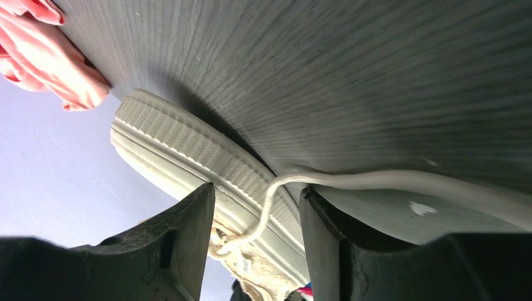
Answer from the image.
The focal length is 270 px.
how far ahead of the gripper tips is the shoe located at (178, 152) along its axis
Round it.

1 cm.

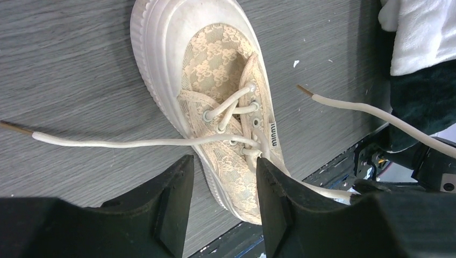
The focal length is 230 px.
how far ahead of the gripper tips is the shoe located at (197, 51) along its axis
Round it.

6 cm.

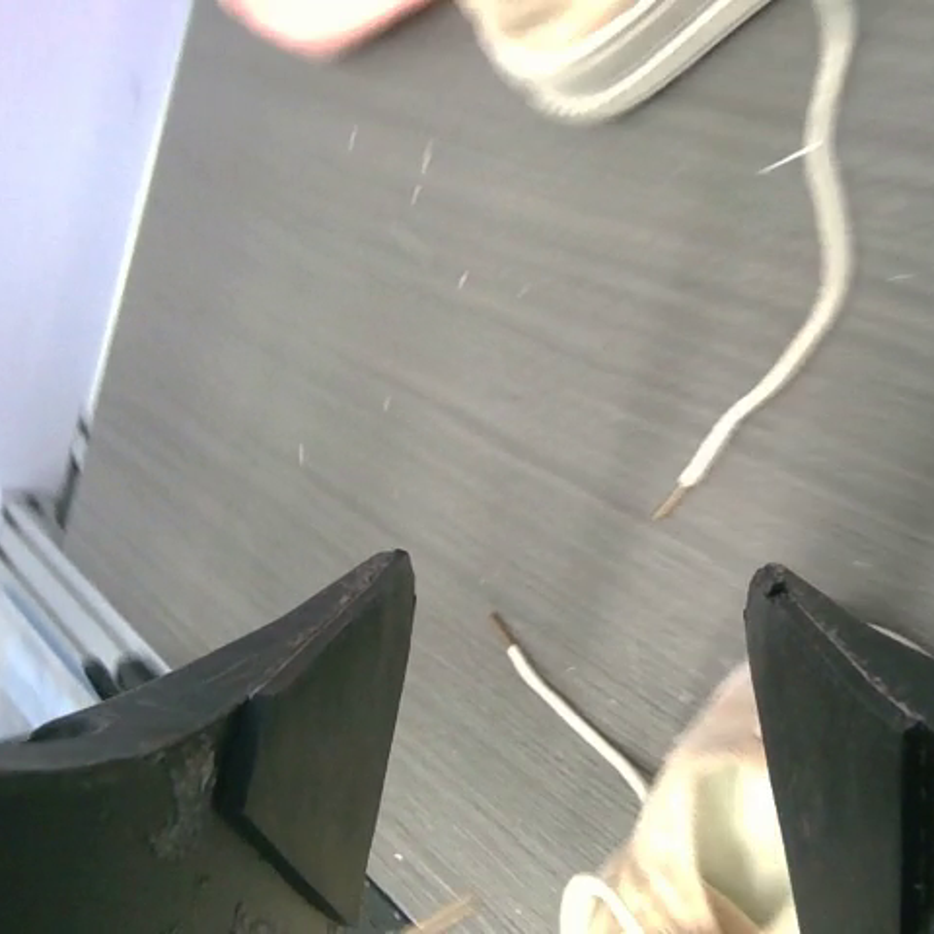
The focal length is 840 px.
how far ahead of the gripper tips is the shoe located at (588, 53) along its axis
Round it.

22 cm.

